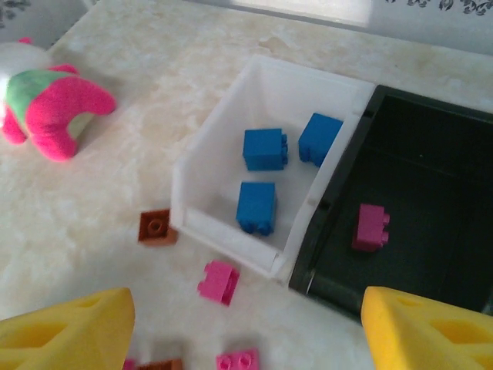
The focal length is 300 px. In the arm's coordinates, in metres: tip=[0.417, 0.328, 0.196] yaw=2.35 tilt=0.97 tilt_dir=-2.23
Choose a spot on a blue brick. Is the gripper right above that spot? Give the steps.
Blue brick: pixel (317, 138)
Spot straight below the gripper: (287, 336)
Gap right in the picture ≈ 0.043 m
Gap up in the picture ≈ 0.172 m
Picture right, in the arm's axes = (cos(yaw), sin(yaw)) = (cos(2.35), sin(2.35)) = (-0.703, 0.711)
Picture up, in the arm's axes = (-sin(yaw), cos(yaw)) = (-0.711, -0.703)
Move = gap right * picture right + gap up * picture up = 0.043 * (-0.703, 0.711) + 0.172 * (-0.711, -0.703) = (-0.153, -0.090) m
Target = tip + move = (0.417, 0.328) + (-0.153, -0.090) = (0.264, 0.238) m
Length of the move = sqrt((-0.153)^2 + (-0.090)^2) = 0.178 m
Lined up (within 0.02 m)? 0.178 >= 0.02, so no
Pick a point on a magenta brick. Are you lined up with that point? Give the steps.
Magenta brick: pixel (218, 287)
Spot straight below the gripper: (287, 336)
Gap right in the picture ≈ -0.052 m
Gap up in the picture ≈ 0.036 m
Picture right, in the arm's axes = (cos(yaw), sin(yaw)) = (cos(2.35), sin(2.35)) = (-0.703, 0.711)
Picture up, in the arm's axes = (-sin(yaw), cos(yaw)) = (-0.711, -0.703)
Move = gap right * picture right + gap up * picture up = -0.052 * (-0.703, 0.711) + 0.036 * (-0.711, -0.703) = (0.011, -0.062) m
Target = tip + move = (0.417, 0.328) + (0.011, -0.062) = (0.428, 0.266) m
Length of the move = sqrt(0.011^2 + (-0.062)^2) = 0.063 m
Lined up (within 0.02 m)? 0.063 >= 0.02, so no
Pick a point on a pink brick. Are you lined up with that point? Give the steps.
Pink brick: pixel (370, 237)
Spot straight below the gripper: (287, 336)
Gap right in the picture ≈ 0.075 m
Gap up in the picture ≈ 0.070 m
Picture right, in the arm's axes = (cos(yaw), sin(yaw)) = (cos(2.35), sin(2.35)) = (-0.703, 0.711)
Picture up, in the arm's axes = (-sin(yaw), cos(yaw)) = (-0.711, -0.703)
Move = gap right * picture right + gap up * picture up = 0.075 * (-0.703, 0.711) + 0.070 * (-0.711, -0.703) = (-0.102, 0.004) m
Target = tip + move = (0.417, 0.328) + (-0.102, 0.004) = (0.315, 0.332) m
Length of the move = sqrt((-0.102)^2 + 0.004^2) = 0.102 m
Lined up (within 0.02 m)? 0.102 >= 0.02, so no
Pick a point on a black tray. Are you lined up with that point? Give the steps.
Black tray: pixel (417, 159)
Spot straight below the gripper: (287, 336)
Gap right in the picture ≈ 0.138 m
Gap up in the picture ≈ 0.154 m
Picture right, in the arm's axes = (cos(yaw), sin(yaw)) = (cos(2.35), sin(2.35)) = (-0.703, 0.711)
Picture up, in the arm's axes = (-sin(yaw), cos(yaw)) = (-0.711, -0.703)
Move = gap right * picture right + gap up * picture up = 0.138 * (-0.703, 0.711) + 0.154 * (-0.711, -0.703) = (-0.207, -0.010) m
Target = tip + move = (0.417, 0.328) + (-0.207, -0.010) = (0.210, 0.318) m
Length of the move = sqrt((-0.207)^2 + (-0.010)^2) = 0.207 m
Lined up (within 0.02 m)? 0.207 >= 0.02, so no
